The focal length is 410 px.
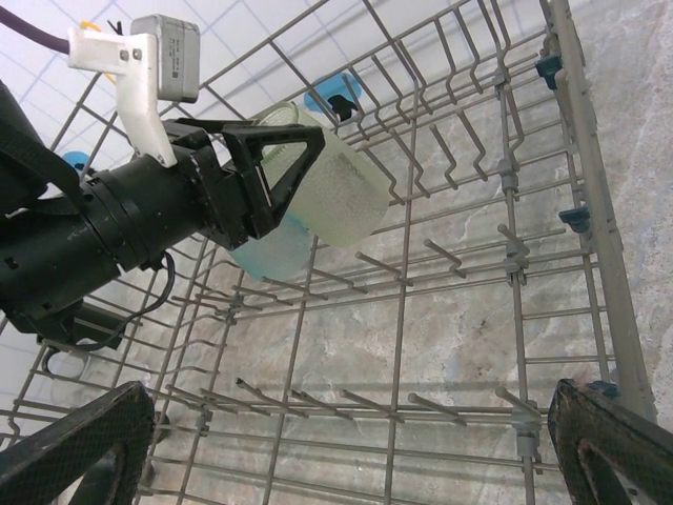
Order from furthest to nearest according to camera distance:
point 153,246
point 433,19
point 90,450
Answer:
point 433,19, point 153,246, point 90,450

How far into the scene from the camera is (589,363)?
0.261m

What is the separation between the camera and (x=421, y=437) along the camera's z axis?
0.302m

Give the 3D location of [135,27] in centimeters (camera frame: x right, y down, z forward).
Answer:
(-10.8, -11.8, 21.3)

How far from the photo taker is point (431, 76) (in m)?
0.531

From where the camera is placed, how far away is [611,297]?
11.5cm

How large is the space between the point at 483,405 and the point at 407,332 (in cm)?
8.7

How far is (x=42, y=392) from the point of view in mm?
706

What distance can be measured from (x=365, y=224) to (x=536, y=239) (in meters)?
0.137

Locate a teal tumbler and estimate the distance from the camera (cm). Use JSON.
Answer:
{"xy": [268, 254], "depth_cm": 38.3}

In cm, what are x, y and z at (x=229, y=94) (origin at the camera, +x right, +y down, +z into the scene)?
(-16.3, -23.4, 60.5)

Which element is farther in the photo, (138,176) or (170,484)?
(170,484)

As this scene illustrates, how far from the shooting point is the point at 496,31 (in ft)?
1.539

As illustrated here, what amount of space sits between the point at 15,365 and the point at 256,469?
570 millimetres

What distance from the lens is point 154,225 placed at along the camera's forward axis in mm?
230

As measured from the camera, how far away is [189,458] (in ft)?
1.331

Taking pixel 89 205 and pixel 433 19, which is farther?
pixel 433 19

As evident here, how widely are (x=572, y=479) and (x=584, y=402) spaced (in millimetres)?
18
